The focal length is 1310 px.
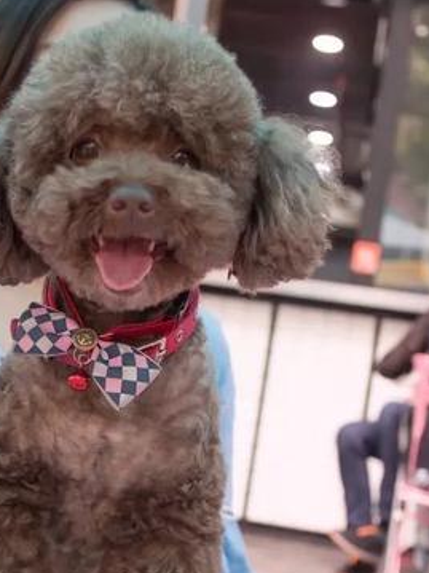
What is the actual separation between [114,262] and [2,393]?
18cm

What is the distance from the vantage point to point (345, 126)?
8.94 m

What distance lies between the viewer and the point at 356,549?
6.08m

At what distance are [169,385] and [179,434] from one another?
50 millimetres

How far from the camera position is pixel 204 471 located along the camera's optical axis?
1.24 metres

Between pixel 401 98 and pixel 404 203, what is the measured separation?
0.63 m

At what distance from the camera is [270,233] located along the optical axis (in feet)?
4.26

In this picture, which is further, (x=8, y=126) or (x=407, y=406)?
(x=407, y=406)

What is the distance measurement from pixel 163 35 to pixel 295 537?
6450 millimetres

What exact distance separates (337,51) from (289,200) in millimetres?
7900

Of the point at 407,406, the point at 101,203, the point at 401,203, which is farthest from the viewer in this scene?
the point at 401,203

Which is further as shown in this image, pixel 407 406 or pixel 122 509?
pixel 407 406

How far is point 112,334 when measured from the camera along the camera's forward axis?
4.10ft

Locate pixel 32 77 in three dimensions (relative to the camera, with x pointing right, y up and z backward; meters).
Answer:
(-0.18, 0.20, -1.28)

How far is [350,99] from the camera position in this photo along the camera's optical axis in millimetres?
8968

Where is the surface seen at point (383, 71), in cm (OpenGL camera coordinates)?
(101, 129, -813)

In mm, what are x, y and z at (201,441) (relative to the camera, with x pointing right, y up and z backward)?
(-12, -148, -1251)

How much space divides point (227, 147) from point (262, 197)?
0.07 meters

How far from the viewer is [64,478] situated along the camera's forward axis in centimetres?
122

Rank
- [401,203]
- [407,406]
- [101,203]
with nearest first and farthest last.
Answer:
[101,203] < [407,406] < [401,203]

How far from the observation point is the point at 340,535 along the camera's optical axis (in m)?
6.24

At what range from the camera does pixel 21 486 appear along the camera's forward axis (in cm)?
120

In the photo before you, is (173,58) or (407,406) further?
(407,406)
